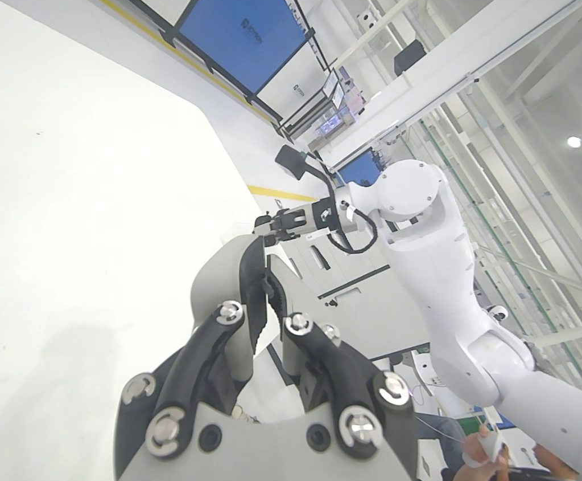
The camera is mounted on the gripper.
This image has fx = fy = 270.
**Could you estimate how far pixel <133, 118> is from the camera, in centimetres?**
41.3 cm

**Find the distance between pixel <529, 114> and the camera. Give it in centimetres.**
332.4 cm

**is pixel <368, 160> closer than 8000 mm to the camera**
yep

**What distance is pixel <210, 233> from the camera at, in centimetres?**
44.2 cm

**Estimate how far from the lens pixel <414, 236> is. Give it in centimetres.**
37.7 cm

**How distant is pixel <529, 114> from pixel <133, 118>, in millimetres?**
4389 mm

